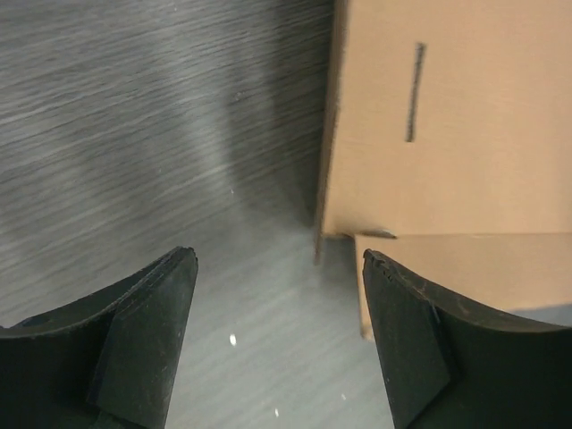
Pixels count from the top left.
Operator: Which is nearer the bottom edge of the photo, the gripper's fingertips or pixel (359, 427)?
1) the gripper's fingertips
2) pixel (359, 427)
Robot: 2
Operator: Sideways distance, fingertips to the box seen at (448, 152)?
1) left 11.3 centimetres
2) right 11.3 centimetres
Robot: 2
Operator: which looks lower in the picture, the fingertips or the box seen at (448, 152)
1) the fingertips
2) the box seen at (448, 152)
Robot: 1
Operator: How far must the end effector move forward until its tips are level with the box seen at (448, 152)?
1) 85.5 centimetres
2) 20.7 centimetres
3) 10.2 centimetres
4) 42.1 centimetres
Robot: 3
